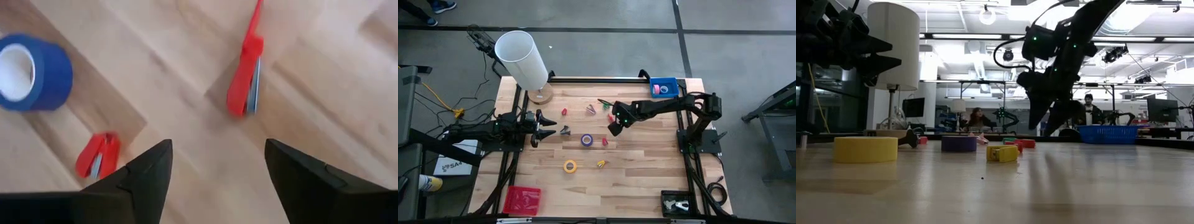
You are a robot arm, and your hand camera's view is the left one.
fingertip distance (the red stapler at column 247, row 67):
2.1 in
